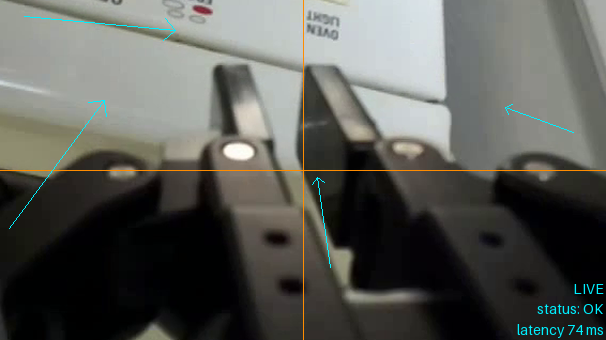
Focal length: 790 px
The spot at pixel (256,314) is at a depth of 8.3 centimetres.
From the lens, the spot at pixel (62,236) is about 9.8 centimetres away.
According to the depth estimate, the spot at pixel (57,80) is 21.5 centimetres from the camera.
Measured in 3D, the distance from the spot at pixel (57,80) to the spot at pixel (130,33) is 2.9 centimetres.
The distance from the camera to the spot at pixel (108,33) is 22.8 centimetres.
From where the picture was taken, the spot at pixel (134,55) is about 23.0 centimetres away.
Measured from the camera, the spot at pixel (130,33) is 23.2 centimetres away.
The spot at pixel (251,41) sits 25.0 centimetres from the camera.
